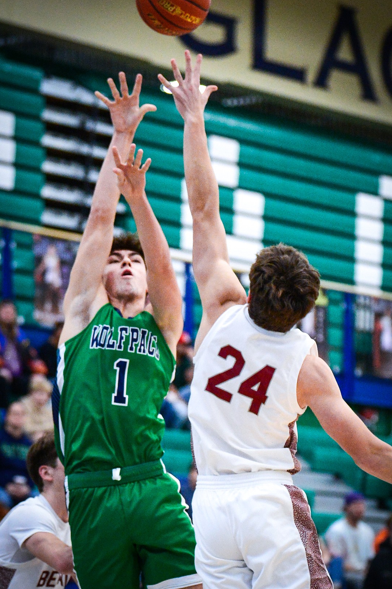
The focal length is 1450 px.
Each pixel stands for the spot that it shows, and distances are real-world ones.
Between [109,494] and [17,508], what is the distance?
1.18 metres

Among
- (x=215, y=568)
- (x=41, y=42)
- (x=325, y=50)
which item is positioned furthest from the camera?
(x=325, y=50)

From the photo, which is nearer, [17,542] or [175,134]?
[17,542]

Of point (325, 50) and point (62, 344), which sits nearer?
point (62, 344)

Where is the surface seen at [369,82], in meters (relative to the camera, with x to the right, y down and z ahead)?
(2.92, -3.58, 24.50)

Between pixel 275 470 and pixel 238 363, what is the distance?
47 cm

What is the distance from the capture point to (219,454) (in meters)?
5.94

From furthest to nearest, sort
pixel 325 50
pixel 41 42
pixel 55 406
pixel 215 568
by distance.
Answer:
pixel 325 50 → pixel 41 42 → pixel 55 406 → pixel 215 568

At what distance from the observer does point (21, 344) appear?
16.1 meters

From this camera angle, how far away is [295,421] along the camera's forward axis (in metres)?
6.13

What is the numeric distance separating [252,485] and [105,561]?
1.28 meters

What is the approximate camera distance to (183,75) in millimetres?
21448

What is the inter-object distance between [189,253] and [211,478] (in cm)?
1641

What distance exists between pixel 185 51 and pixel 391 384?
15.7 meters

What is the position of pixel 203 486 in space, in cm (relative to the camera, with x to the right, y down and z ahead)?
(3, 81, 607)

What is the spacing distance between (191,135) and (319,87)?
1696cm

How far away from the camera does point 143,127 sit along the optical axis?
73.1 ft

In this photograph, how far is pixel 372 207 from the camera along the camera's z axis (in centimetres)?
2552

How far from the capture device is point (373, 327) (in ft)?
73.5

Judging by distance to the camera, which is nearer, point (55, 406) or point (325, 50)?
point (55, 406)

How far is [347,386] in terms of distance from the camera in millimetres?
22159

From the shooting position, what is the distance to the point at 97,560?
22.5 feet

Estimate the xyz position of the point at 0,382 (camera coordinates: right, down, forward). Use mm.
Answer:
(-2069, 933, 15365)
